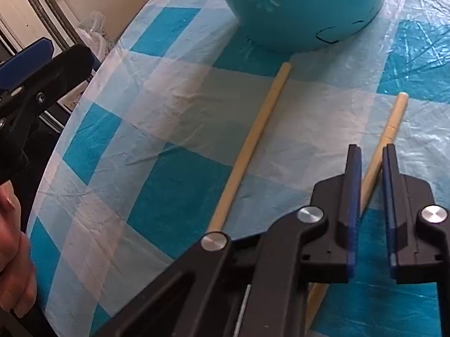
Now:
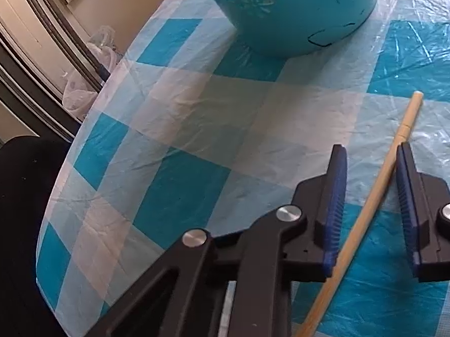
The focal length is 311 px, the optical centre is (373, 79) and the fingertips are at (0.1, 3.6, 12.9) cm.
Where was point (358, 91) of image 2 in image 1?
[369, 91]
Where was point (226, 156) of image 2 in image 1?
[229, 155]
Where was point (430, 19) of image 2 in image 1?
[440, 20]
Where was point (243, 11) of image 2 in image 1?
[251, 3]
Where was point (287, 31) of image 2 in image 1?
[295, 26]
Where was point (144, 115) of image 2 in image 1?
[140, 107]
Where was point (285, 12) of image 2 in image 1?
[294, 6]
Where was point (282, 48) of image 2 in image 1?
[288, 43]
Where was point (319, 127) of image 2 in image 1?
[328, 127]
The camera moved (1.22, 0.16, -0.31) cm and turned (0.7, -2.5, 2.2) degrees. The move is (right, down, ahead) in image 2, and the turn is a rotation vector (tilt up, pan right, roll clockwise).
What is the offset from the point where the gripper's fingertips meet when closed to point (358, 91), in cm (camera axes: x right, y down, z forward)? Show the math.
Match in image 1: (369, 91)
Lens distortion: small
Without the rotation = (369, 91) rotated by (-0.7, 2.5, -2.2) degrees = (383, 95)
Parallax in x = 383 - 358 = 25 px
Pixels from centre = 383 - 373 = 10 px
Depth = (focal length · move right - pixels from centre · move ahead) / parallax = (311 · 1.22 - 10 · (-0.31)) / 25 = (379.42 - (-3.1)) / 25 = 382.52 / 25 = 15.3 cm
Right of the camera = (x - centre x) · depth / focal length = (358 - 373) · 15.3 / 311 = -0.7 cm
Down from the camera = (y - centre y) · depth / focal length = (91 - 79) · 15.3 / 311 = 0.6 cm
Offset = (right, down, depth) - fingertips = (-0.7, 0.6, 15.3) - (0.1, 3.6, 12.9) = (-0.8, -3.0, 2.4) cm
Between the fingers? no
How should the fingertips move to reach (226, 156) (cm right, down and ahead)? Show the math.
Match in image 1: (229, 155)
Lens distortion: large, but it mostly cancels out here
Without the rotation = (229, 155) rotated by (-0.7, 2.5, -2.2) degrees = (248, 163)
Parallax in x = 248 - 226 = 22 px
Pixels from centre = 248 - 373 = -125 px
Depth = (focal length · move right - pixels from centre · move ahead) / parallax = (311 · 1.22 - (-125) · (-0.31)) / 22 = (379.42 - 38.75) / 22 = 340.67 / 22 = 15.5 cm
Right of the camera ≈ -8.1 cm
Down from the camera ≈ 4.3 cm
Offset = (right, down, depth) - fingertips = (-8.1, 4.3, 15.5) - (0.1, 3.6, 12.9) = (-8.2, 0.7, 2.6) cm
Between the fingers? no
